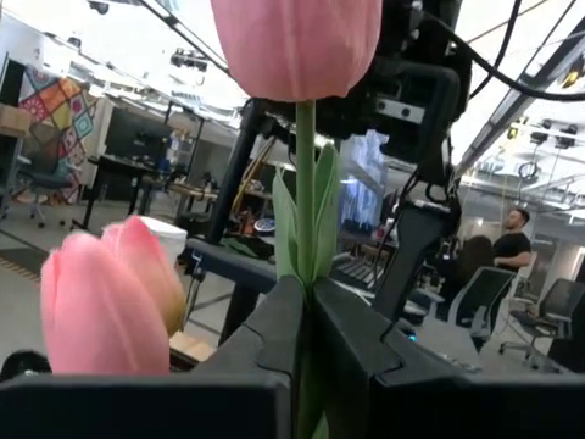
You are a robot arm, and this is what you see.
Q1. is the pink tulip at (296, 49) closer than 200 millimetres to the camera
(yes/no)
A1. yes

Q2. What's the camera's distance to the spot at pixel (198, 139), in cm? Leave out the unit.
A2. 525.1

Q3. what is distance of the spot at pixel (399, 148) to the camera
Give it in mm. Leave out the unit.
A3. 280

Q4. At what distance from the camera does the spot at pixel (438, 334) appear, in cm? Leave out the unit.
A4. 114.1

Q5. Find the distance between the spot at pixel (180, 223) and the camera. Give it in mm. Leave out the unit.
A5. 4389

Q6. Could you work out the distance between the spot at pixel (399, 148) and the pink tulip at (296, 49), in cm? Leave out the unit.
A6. 21.2

